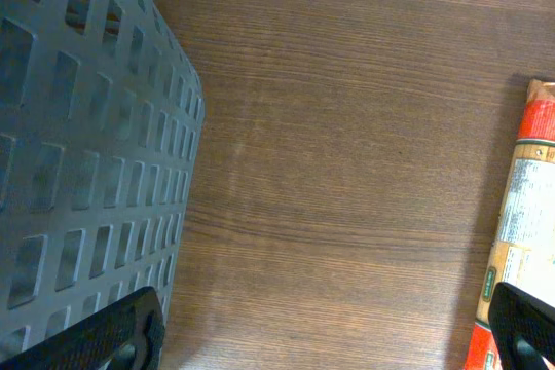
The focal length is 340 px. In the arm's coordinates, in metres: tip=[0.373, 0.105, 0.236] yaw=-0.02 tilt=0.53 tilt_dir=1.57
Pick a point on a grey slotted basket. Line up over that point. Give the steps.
Grey slotted basket: at (102, 102)
Spot straight below the gripper: (330, 236)
Gap right in the image ≈ -0.123 m
Gap up in the image ≈ 0.084 m
Image right, in the arm's axes = (cos(yaw), sin(yaw)) = (cos(-0.02), sin(-0.02)) = (1.000, -0.020)
Image up, in the arm's axes = (-sin(yaw), cos(yaw)) = (0.020, 1.000)
Move = gap right × image right + gap up × image up = -0.123 × (1.000, -0.020) + 0.084 × (0.020, 1.000) = (-0.121, 0.086) m
New position = tip + move = (0.373, 0.105) + (-0.121, 0.086) = (0.252, 0.191) m
Distance to move = √((-0.121)² + 0.086²) = 0.148 m
Lined up to begin with (within 0.02 m)? 0.148 ≥ 0.02, so no
